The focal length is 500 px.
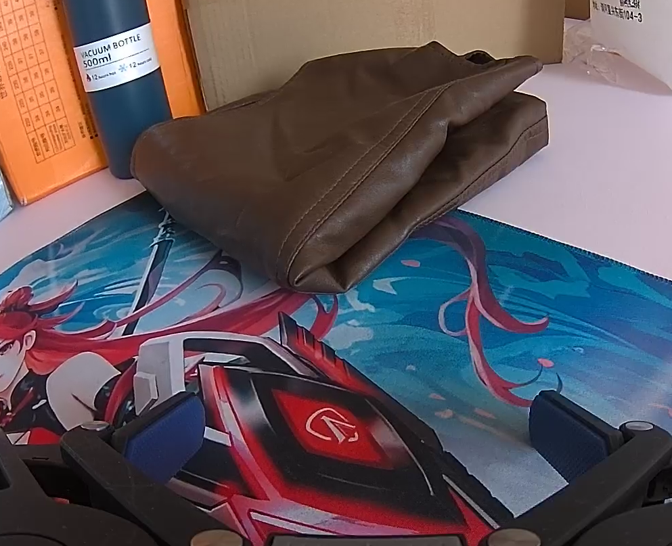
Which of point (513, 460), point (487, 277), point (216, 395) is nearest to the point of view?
point (513, 460)

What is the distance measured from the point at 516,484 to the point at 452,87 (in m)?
0.20

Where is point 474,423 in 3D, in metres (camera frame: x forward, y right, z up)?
(0.151, 0.043, -0.048)

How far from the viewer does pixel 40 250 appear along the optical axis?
300mm

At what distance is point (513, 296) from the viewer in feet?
0.65

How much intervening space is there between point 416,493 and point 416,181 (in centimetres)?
14.5

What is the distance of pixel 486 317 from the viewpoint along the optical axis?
0.19 m

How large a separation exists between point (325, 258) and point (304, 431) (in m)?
0.07

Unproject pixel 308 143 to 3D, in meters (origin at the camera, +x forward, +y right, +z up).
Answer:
(0.276, -0.016, 0.072)

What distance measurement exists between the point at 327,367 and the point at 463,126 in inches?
6.35

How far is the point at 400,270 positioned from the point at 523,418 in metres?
0.09

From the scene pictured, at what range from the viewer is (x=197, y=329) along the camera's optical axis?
210 mm

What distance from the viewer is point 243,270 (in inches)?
9.53

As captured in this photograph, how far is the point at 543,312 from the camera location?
186 millimetres

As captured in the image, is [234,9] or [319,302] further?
[234,9]

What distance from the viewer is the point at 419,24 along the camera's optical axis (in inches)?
17.67

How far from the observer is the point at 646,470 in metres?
0.06

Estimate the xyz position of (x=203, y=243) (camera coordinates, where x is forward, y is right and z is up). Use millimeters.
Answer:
(270, -73, 16)

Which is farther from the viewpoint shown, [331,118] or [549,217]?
[331,118]

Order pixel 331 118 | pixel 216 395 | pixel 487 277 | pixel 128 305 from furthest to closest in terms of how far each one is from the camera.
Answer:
pixel 331 118, pixel 128 305, pixel 487 277, pixel 216 395

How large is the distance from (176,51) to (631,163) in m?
0.38

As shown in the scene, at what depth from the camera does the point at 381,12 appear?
0.43m

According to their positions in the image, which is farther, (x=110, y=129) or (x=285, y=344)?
(x=110, y=129)
